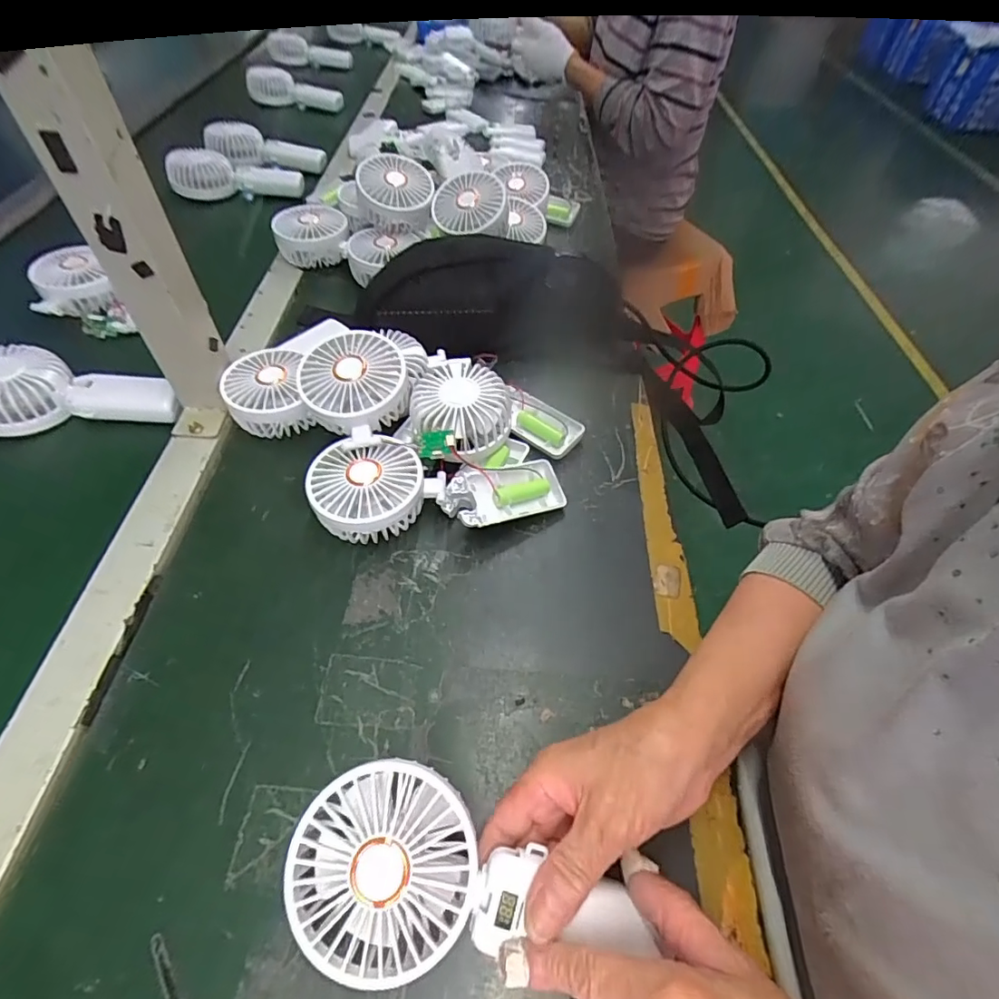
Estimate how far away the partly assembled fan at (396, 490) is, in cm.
42.0
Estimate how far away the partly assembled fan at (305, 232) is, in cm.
64.4
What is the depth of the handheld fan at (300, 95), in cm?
101.3
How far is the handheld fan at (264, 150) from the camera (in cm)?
81.5
